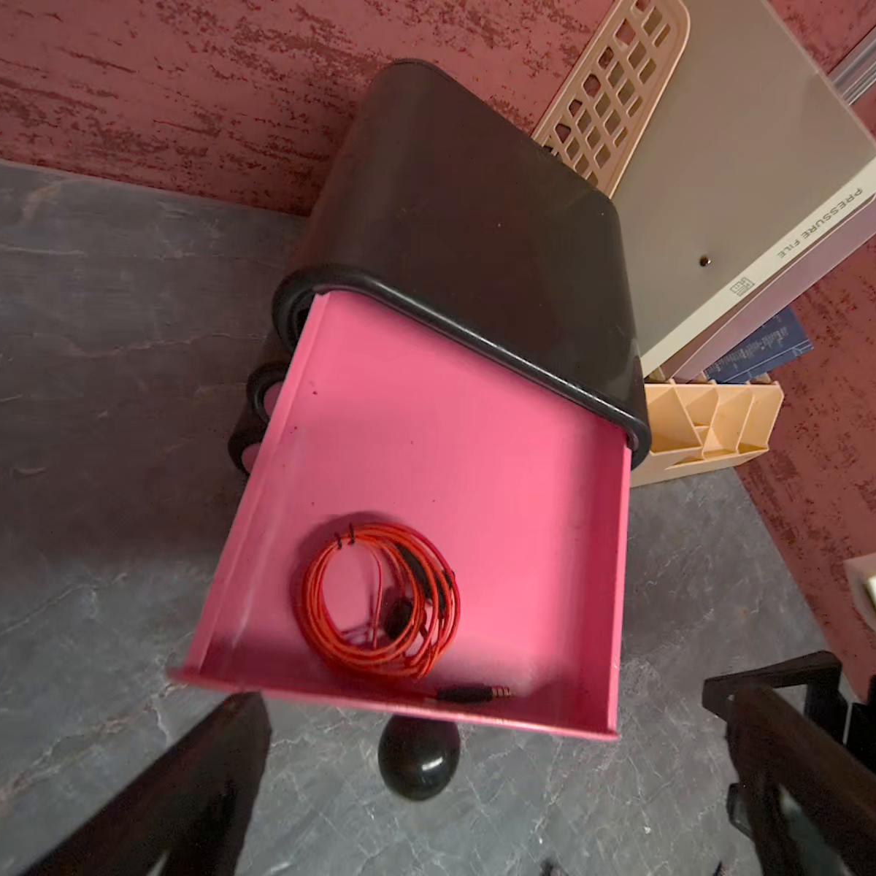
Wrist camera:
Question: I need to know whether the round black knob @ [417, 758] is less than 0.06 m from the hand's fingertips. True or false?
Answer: False

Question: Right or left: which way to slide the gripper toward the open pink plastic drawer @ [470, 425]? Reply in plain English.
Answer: From the hand's current position, the open pink plastic drawer @ [470, 425] is to the left.

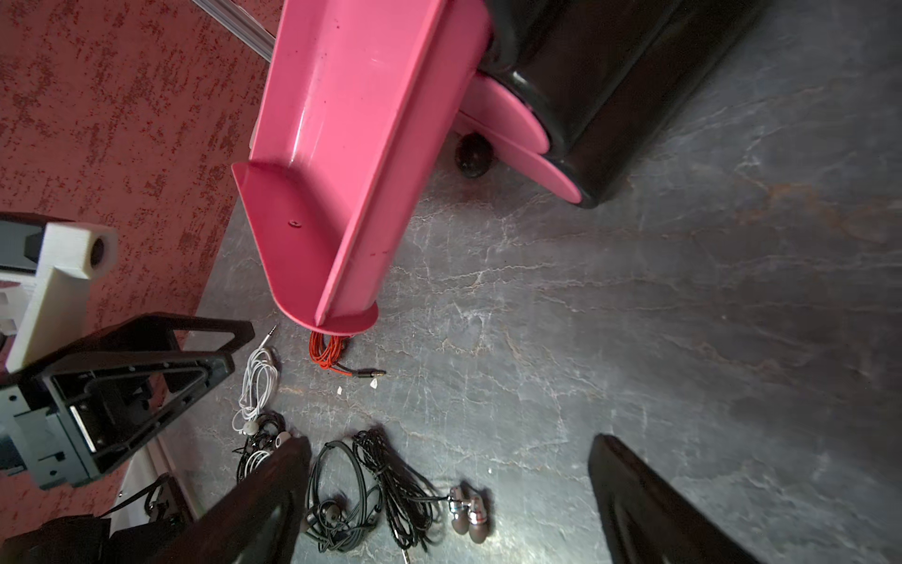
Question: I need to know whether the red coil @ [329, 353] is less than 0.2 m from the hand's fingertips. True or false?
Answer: False

